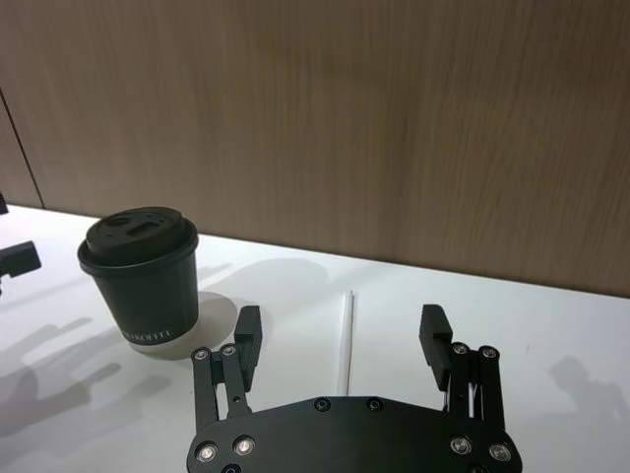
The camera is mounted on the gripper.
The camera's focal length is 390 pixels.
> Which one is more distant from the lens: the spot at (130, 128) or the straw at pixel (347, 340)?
the spot at (130, 128)
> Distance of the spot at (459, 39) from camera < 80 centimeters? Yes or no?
yes
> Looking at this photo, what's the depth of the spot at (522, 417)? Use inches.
around 10.7 inches
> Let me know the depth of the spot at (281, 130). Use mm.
around 418 millimeters
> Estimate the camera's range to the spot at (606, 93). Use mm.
around 313 millimeters
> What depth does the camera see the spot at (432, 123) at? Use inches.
around 14.4 inches
